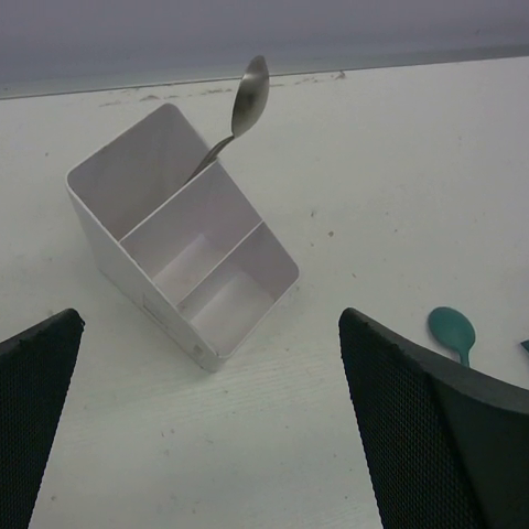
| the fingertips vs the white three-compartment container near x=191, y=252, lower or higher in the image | Lower. |
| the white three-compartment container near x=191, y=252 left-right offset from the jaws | Left: 0.024 meters. |
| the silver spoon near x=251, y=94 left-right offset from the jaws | Right: 0.024 meters. |
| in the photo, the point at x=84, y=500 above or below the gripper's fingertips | Below. |
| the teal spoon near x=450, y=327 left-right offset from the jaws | Right: 0.216 meters. |
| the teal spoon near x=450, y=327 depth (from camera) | 0.397 meters. |
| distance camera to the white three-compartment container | 0.391 meters. |
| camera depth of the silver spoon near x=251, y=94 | 0.262 meters. |
